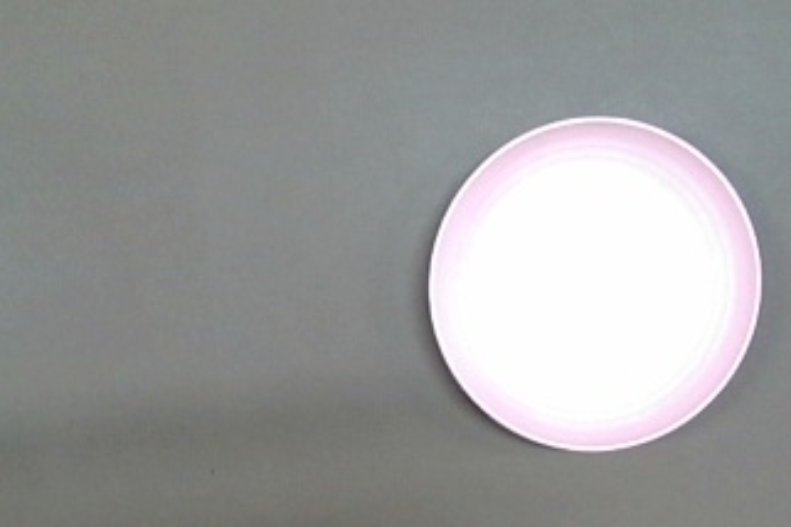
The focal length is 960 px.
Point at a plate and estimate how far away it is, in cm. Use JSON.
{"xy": [597, 252], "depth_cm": 58.1}
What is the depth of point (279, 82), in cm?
57.3
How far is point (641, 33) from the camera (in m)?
0.569
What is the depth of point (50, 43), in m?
0.570
